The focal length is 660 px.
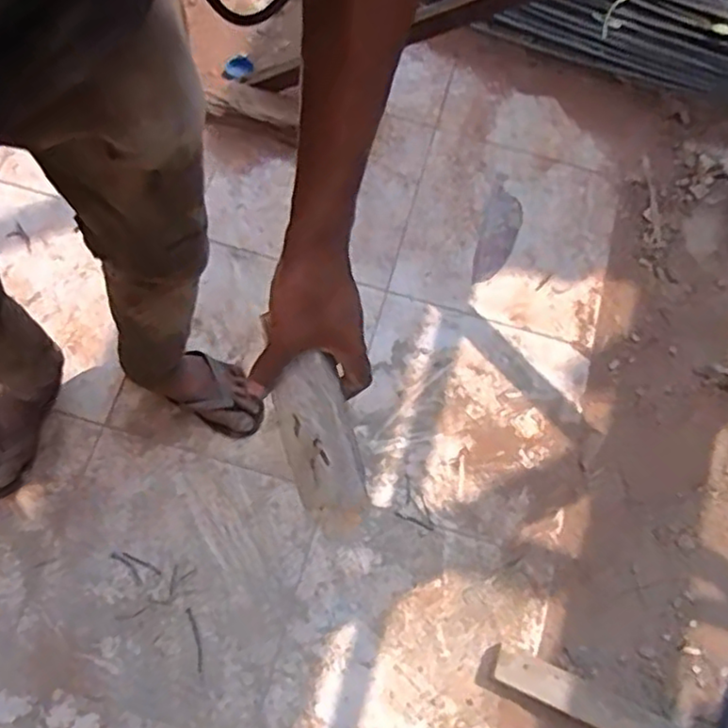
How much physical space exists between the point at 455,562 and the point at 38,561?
668 mm

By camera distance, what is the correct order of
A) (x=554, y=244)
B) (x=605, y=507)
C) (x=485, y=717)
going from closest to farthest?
(x=485, y=717), (x=605, y=507), (x=554, y=244)

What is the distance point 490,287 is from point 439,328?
12.7 cm

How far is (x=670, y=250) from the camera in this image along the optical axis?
1318mm

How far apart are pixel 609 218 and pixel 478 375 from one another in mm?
431

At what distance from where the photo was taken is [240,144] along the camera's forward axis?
4.269ft

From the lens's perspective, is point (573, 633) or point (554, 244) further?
point (554, 244)

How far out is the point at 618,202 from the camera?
1.34 metres

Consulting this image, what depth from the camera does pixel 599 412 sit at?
119.1 cm

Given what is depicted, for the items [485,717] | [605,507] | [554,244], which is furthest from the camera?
[554,244]

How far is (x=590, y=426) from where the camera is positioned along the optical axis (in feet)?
3.88

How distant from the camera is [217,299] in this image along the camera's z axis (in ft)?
3.99

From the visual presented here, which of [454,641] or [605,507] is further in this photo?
[605,507]

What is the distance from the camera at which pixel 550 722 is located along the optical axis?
1006mm

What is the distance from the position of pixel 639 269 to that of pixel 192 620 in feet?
3.36

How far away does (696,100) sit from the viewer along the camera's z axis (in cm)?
138.4

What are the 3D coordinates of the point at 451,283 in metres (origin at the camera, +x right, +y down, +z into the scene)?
(0.162, -0.150, 1.246)

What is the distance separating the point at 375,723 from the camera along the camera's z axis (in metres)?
0.99

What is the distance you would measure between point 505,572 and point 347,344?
0.73m

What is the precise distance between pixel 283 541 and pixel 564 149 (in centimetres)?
94.7

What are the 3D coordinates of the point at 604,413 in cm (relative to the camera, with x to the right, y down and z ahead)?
(42.5, 8.9, 119.2)

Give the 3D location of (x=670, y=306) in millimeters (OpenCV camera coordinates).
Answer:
(575, -107, 1279)

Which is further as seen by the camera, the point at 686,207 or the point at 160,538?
the point at 686,207
